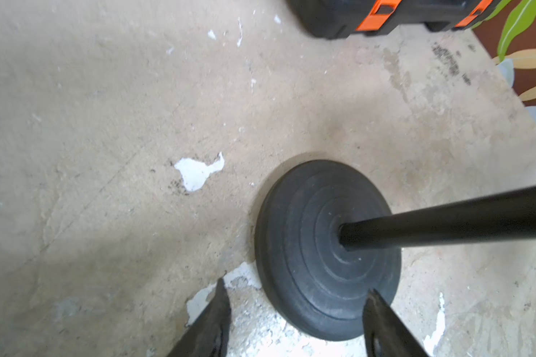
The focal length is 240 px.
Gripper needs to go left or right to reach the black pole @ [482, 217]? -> right
